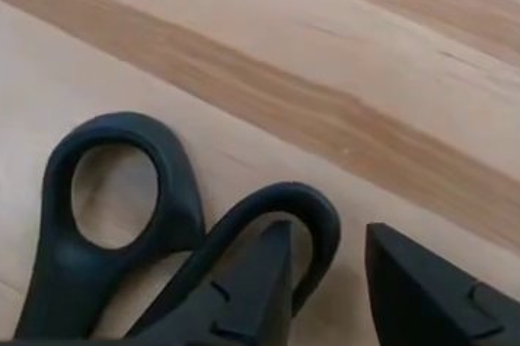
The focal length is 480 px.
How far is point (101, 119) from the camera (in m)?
0.122
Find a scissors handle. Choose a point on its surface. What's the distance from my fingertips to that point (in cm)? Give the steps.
Where the fingertips would meet: pixel (336, 241), depth ≈ 10.9 cm
Scissors handle: pixel (79, 274), depth ≈ 11.6 cm
Ahead = object depth - fingertip depth = 11.6 - 10.9 = 0.7 cm
Right of the fingertips ≈ -6.3 cm
Down from the fingertips ≈ 0.9 cm
Straight-line distance = sqrt(ahead^2 + right^2 + down^2) = sqrt(0.7^2 + (-6.3)^2 + 0.9^2) = 6.4 cm
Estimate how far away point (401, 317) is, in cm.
8.2
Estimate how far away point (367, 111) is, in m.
0.126
